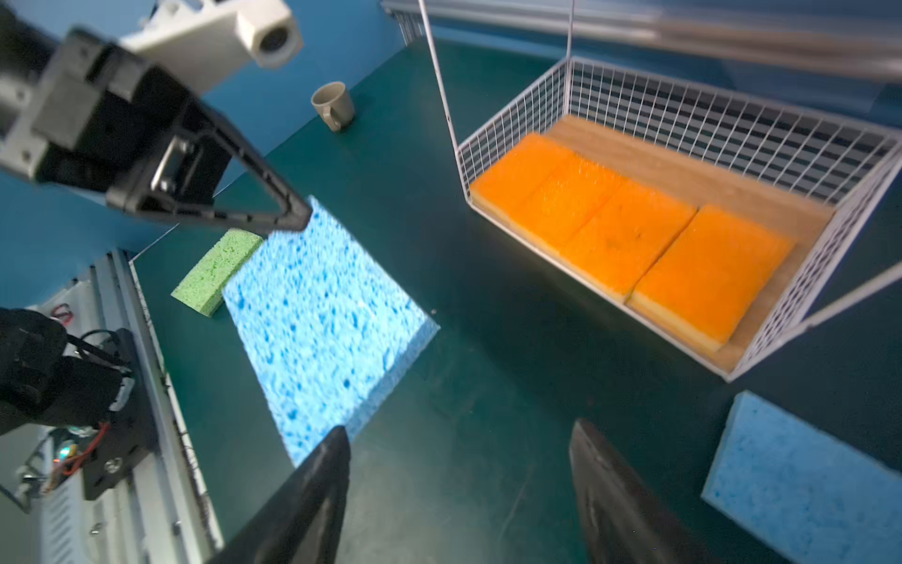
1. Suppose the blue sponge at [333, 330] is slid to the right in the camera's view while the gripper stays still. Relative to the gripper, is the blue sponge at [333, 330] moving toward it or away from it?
toward it
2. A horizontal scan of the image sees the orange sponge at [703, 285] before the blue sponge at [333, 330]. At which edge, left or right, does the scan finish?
left
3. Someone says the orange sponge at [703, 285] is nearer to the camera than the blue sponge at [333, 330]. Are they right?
no
